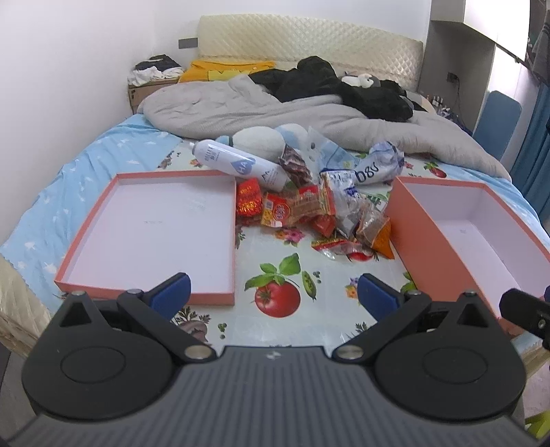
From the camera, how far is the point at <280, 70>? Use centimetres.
The camera is 119.7 cm from the point at <280, 70>.
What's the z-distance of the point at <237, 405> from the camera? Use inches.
1.7 in.
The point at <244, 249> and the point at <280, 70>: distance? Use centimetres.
I'd say 113.5 cm.
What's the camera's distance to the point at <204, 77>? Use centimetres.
Looks like 151.5 cm.
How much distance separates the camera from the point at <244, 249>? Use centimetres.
Close to 45.8 cm.
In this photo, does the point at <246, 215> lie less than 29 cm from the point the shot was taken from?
no
